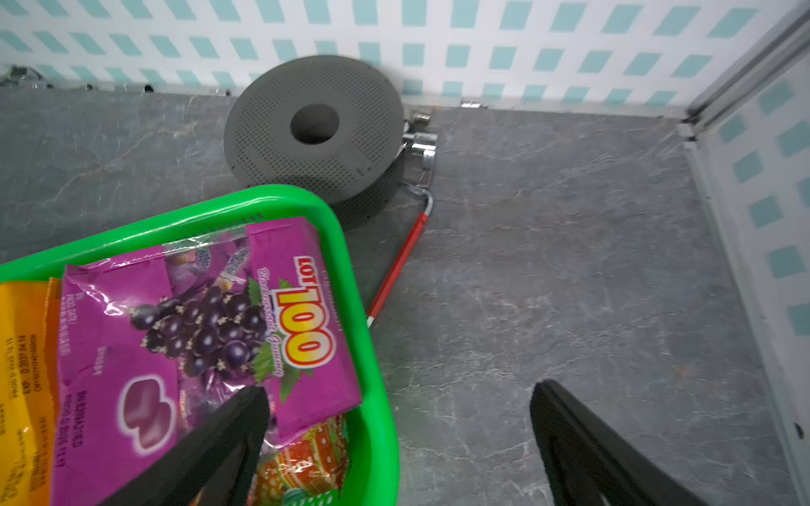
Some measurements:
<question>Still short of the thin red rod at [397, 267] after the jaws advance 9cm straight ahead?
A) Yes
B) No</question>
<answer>A</answer>
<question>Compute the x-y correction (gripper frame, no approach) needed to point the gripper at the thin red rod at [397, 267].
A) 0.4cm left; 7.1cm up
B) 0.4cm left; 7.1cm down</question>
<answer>B</answer>
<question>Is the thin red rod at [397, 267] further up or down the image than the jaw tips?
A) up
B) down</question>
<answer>A</answer>
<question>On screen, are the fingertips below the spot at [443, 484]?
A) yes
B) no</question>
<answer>B</answer>
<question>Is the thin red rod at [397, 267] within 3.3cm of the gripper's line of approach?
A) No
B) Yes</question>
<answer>A</answer>
